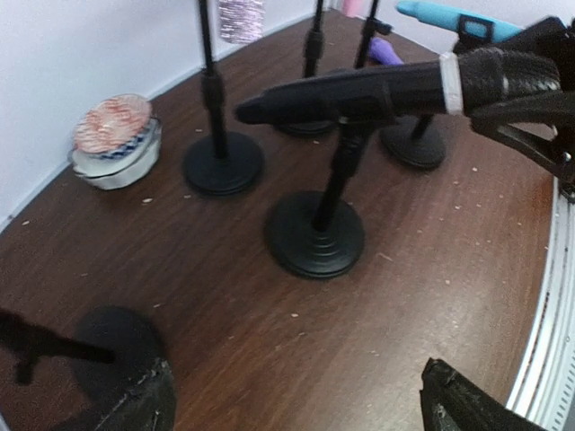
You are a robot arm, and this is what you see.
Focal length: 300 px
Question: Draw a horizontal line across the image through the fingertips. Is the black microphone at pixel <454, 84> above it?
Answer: Yes.

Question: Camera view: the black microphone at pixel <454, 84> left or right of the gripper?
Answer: Confirmed: right.

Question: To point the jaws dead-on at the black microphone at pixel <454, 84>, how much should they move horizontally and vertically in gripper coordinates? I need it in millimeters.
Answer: The gripper should go 85 mm right and 100 mm up.

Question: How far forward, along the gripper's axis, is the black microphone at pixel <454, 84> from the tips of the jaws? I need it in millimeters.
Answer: 96 mm from the fingertips.

